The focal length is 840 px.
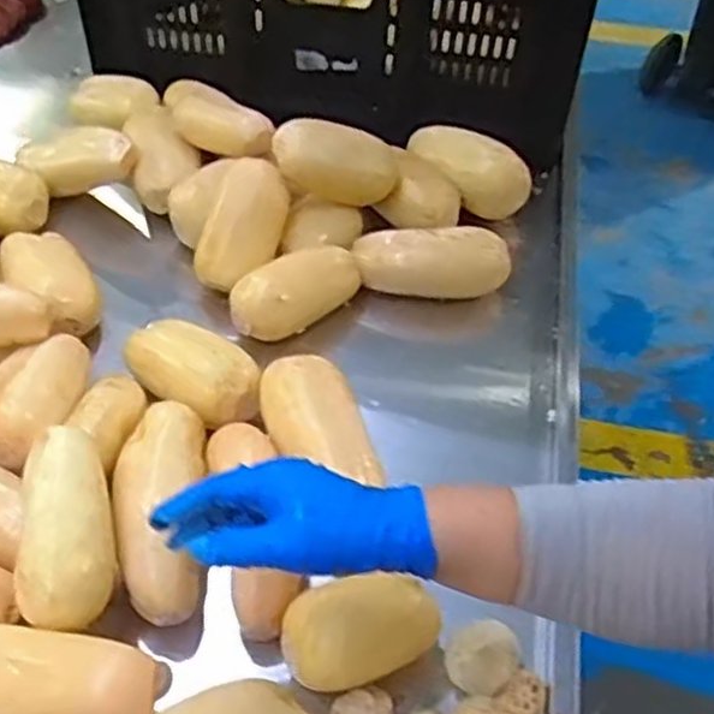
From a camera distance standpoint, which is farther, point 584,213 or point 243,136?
point 584,213

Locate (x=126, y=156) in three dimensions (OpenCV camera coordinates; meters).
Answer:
(-0.260, -0.224, 0.965)

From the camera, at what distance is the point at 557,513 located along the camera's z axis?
1.517ft

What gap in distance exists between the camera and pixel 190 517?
52.7 centimetres

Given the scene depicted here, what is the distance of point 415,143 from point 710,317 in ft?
4.712

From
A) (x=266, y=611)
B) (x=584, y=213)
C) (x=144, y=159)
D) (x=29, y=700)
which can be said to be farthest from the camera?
(x=584, y=213)

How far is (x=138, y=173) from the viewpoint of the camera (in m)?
0.996

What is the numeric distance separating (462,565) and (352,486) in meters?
0.080

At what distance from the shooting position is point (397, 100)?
3.607ft

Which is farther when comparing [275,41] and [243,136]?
[275,41]

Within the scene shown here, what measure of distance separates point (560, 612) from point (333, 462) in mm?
261

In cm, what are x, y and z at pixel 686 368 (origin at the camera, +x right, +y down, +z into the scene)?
(81.1, 3.3, 209.4)

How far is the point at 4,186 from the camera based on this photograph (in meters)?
0.943

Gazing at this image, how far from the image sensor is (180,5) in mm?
1067

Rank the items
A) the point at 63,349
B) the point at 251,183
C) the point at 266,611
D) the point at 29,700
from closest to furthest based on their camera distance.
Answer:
the point at 29,700
the point at 266,611
the point at 63,349
the point at 251,183

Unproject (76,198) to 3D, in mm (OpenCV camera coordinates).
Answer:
(-337, -188, 1018)

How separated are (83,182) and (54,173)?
0.032 meters

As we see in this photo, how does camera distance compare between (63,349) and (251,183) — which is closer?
(63,349)

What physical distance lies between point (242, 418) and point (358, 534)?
1.025 ft

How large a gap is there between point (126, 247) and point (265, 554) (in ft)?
2.039

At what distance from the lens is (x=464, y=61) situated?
103.7cm

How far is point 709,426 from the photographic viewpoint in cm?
198.3

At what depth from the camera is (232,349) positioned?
2.536 feet
